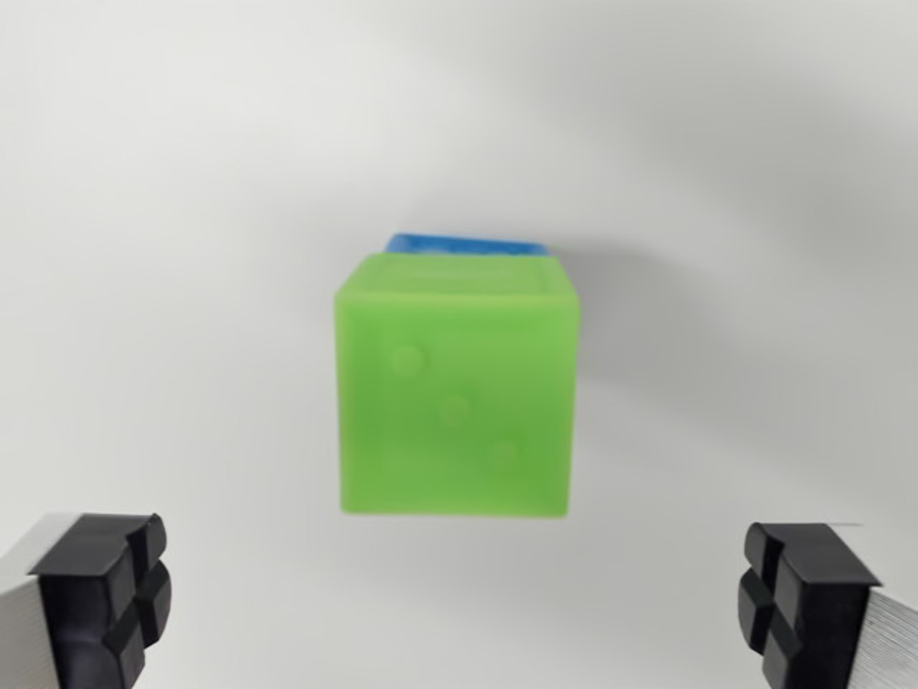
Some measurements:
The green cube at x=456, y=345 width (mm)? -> Approximately 54 mm.
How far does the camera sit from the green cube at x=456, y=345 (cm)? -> It's roughly 16.3 cm from the lens.
